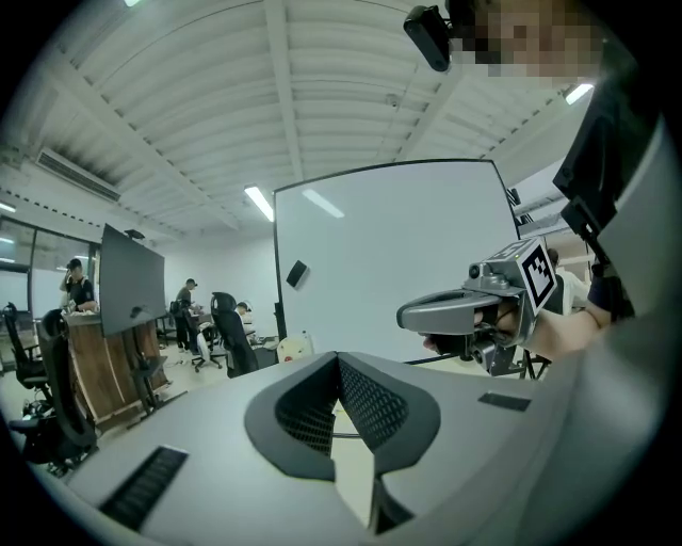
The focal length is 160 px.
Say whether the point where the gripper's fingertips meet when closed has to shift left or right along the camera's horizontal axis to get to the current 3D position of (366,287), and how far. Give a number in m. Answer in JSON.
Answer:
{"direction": "right", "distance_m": 0.105}

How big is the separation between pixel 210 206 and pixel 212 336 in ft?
7.553

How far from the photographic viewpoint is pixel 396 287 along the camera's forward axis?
634 millimetres

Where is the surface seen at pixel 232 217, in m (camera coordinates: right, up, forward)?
(-2.458, 1.248, 3.259)

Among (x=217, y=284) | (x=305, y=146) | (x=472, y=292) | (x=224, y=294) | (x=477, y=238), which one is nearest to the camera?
(x=472, y=292)

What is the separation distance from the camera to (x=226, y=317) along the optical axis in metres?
1.123

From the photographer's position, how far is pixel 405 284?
0.629m

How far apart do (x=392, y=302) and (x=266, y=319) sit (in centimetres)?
347.1

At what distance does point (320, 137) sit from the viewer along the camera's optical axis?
1.642m

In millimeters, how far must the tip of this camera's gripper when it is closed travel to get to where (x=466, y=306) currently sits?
118

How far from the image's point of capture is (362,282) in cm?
65.8

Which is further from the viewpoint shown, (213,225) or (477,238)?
(213,225)

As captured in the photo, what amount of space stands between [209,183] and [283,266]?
103.24 inches

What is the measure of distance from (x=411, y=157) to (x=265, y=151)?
79.74 inches

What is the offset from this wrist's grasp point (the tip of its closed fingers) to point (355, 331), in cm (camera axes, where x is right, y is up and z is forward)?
(6.3, -20.3, 54.5)

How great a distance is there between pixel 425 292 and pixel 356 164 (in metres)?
2.418

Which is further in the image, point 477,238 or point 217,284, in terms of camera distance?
point 217,284

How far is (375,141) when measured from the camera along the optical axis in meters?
1.791

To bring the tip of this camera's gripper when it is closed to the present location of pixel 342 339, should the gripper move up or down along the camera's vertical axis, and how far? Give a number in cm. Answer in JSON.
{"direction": "down", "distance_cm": 24.5}

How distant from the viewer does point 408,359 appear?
2.016 ft

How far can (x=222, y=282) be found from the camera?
11.095ft

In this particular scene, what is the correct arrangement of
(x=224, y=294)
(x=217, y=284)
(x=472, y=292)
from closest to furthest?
(x=472, y=292) < (x=224, y=294) < (x=217, y=284)

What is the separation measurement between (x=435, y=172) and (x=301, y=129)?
5.561 ft

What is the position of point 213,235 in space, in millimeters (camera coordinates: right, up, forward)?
(-3206, 912, 3487)

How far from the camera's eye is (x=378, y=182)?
665mm

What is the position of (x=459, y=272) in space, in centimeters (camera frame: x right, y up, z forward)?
(51.4, -0.8, 59.0)

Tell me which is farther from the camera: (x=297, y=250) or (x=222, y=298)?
(x=222, y=298)
